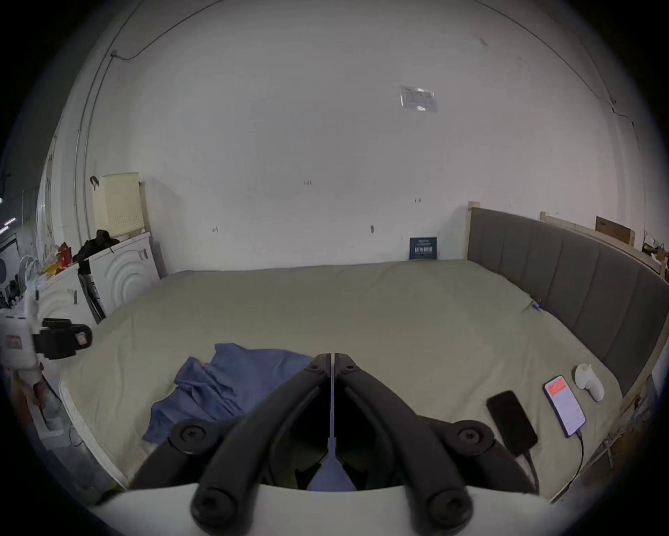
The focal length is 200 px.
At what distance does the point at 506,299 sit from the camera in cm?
51.5

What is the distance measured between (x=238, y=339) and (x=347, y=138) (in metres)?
1.034

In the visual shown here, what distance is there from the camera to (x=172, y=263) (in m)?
1.192

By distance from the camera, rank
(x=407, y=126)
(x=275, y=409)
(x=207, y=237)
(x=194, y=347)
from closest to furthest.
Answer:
(x=275, y=409)
(x=194, y=347)
(x=407, y=126)
(x=207, y=237)

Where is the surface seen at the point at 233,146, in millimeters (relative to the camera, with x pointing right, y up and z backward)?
(-594, 715, -917)

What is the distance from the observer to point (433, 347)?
42.5 cm

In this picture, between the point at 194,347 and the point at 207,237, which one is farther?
the point at 207,237

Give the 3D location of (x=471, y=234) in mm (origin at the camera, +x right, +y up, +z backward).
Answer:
(757, 190, -918)

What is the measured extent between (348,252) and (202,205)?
97.2 cm

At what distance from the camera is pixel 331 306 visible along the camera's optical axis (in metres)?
0.659

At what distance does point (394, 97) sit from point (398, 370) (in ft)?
4.103

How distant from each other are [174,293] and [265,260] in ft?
1.887

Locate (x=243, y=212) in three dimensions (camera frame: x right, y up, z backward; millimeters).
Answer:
(-538, 328, -1052)

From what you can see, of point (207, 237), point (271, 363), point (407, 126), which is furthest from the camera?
point (207, 237)

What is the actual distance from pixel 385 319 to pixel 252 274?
0.770 m

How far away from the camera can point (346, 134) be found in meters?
0.889

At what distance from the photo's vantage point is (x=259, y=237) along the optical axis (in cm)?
109.9

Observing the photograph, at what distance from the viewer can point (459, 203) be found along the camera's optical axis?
0.972m

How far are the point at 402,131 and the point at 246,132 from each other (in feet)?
2.886

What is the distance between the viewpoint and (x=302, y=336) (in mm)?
523

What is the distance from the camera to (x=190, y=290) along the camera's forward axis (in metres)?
0.859

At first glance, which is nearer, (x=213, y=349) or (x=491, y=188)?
(x=213, y=349)
